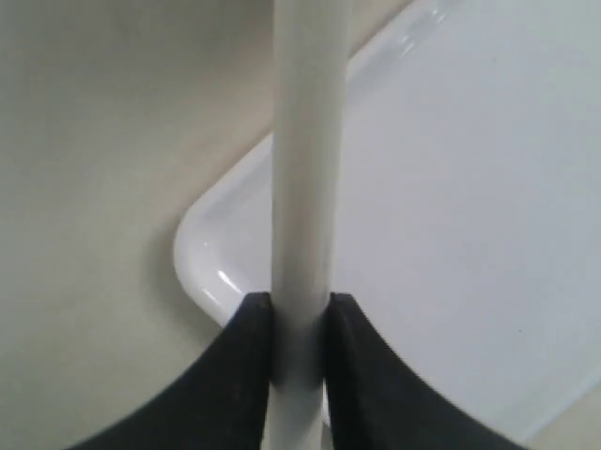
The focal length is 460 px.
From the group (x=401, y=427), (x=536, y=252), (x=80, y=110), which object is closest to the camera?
(x=401, y=427)

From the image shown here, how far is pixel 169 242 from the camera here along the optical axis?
0.20 m

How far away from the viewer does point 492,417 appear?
9.05 inches

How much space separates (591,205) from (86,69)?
0.744ft

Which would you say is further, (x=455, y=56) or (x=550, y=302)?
(x=550, y=302)

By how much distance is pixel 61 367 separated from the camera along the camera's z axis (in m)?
0.21

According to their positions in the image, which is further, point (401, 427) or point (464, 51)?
point (464, 51)

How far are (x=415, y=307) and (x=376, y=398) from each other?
0.15 metres

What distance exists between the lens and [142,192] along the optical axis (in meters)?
0.20

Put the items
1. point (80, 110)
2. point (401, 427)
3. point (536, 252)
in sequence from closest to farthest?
point (401, 427) → point (80, 110) → point (536, 252)

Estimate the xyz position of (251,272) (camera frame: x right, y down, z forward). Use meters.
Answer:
(-0.021, 0.030, 0.204)

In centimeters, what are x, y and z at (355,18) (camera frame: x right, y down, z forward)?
(2.3, -7.7, 19.1)

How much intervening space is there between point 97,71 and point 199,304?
10.6cm

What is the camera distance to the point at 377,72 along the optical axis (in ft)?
0.64

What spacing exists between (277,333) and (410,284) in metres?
0.12

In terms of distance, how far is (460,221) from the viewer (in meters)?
0.21

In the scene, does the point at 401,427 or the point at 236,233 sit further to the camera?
the point at 236,233

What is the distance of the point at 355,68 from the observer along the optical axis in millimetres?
194

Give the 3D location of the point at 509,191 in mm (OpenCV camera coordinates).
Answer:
(95, -6, 209)

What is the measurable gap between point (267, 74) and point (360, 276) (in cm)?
9.7

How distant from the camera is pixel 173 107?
19.2 cm

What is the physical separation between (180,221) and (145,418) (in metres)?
0.14

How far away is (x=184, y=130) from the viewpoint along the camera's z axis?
0.19 metres
